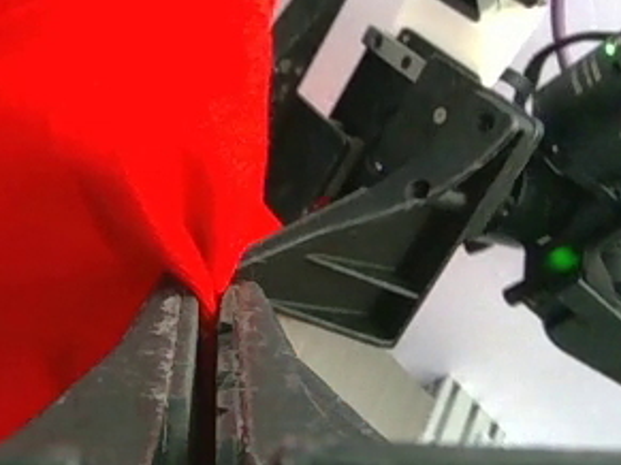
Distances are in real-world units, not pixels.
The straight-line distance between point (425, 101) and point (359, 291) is 7.9 cm.
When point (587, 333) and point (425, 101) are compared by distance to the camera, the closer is point (425, 101).
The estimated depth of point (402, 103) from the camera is 37.8 cm.
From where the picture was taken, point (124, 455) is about 7.6 cm away.
